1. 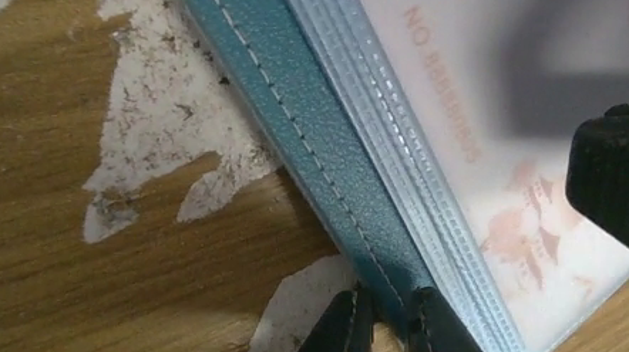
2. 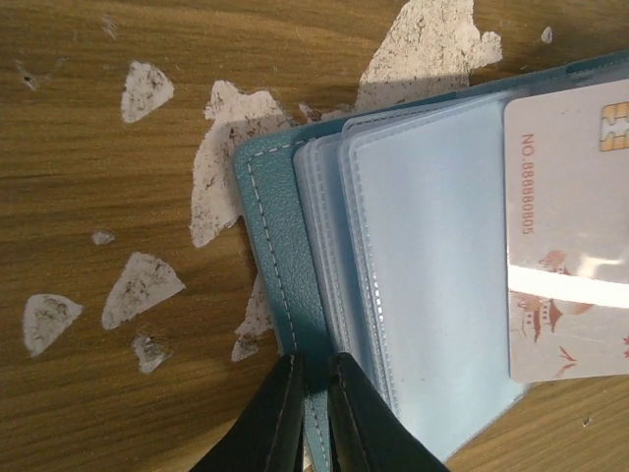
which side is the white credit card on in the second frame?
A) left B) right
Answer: B
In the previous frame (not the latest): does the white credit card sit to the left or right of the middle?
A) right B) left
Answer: A
